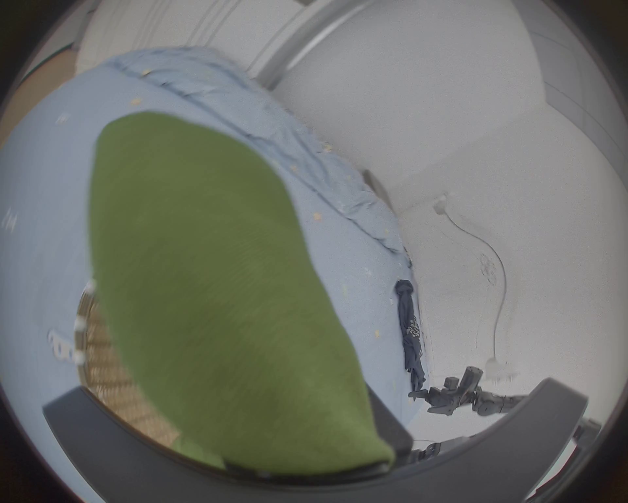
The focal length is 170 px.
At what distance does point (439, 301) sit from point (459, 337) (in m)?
0.277

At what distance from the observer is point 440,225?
3.816 ft

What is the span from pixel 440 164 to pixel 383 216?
1.213 metres

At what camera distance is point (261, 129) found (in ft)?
1.452

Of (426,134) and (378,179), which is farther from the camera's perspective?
(378,179)

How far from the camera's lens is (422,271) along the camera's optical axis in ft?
3.817

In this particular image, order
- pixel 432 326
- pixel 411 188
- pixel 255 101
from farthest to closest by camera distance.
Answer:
1. pixel 411 188
2. pixel 432 326
3. pixel 255 101

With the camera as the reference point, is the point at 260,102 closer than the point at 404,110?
Yes

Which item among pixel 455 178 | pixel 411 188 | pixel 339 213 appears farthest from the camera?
pixel 411 188

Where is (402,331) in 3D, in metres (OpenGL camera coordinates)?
(0.422, -0.378, -0.703)

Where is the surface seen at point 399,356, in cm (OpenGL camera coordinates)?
(36.6, -44.7, -60.3)

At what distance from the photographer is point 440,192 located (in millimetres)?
1261

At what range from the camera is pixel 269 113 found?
45.8 centimetres

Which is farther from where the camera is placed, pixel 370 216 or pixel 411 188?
pixel 411 188

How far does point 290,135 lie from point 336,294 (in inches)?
21.49

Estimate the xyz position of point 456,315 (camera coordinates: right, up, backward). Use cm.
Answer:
(93.6, -42.0, -86.4)

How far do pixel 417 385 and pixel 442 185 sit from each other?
1587 mm

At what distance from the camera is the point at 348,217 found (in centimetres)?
69.4

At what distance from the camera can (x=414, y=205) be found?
1443mm

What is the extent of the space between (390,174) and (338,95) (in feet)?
3.077

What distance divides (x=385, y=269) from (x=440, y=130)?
151.5 centimetres

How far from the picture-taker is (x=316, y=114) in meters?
1.167

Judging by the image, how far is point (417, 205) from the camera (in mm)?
1413
